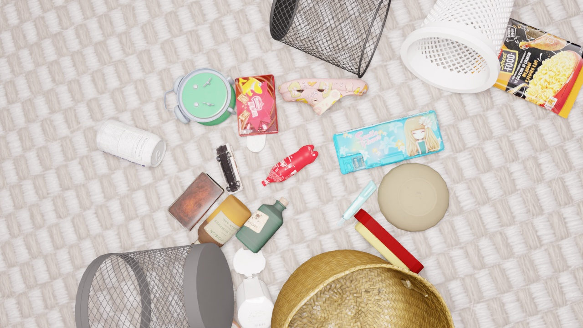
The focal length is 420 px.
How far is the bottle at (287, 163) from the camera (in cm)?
92.7
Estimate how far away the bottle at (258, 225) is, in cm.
91.0
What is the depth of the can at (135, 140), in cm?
94.6
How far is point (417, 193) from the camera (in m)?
0.87
